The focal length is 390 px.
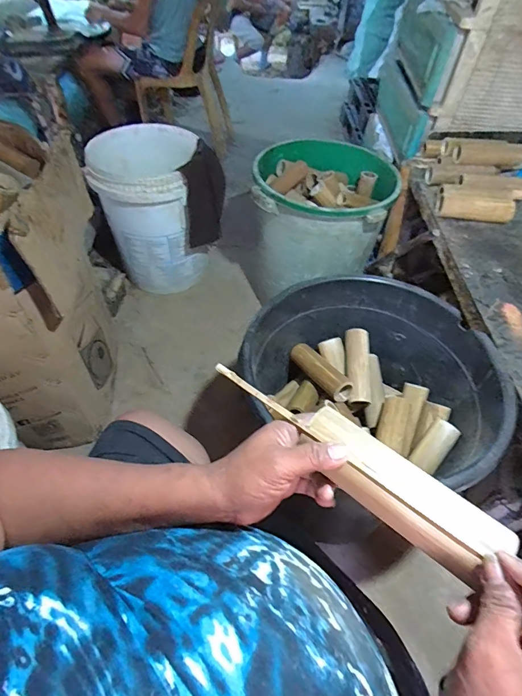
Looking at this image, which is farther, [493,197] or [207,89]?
[207,89]

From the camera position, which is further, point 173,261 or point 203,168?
point 173,261

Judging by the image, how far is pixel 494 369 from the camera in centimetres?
70.6

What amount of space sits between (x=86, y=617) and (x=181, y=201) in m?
1.246

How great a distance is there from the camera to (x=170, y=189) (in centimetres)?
122.2

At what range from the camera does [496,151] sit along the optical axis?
107.3 centimetres

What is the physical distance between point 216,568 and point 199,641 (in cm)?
5.5

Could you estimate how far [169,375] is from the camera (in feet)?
4.498

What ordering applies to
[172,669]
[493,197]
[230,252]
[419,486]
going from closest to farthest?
[172,669] → [419,486] → [493,197] → [230,252]

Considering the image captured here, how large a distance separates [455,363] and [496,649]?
675 mm

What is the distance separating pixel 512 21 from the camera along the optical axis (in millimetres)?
1001

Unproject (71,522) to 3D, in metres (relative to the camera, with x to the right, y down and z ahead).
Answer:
(-0.164, 0.151, 0.334)

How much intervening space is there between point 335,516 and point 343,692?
0.606 metres

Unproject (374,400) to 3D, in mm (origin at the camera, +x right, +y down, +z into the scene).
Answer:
(264, 121, 897)

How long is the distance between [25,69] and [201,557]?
6.320 ft

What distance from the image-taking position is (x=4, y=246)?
26.01 inches

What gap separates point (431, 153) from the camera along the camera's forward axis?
1185 mm

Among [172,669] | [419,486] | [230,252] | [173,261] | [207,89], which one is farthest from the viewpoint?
[207,89]

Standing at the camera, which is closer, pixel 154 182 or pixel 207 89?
pixel 154 182

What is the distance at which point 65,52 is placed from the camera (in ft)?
5.298

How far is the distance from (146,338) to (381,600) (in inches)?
43.24

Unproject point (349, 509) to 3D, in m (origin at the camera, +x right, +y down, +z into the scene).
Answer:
(0.190, 0.345, 0.825)

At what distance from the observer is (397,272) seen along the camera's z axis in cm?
150.0
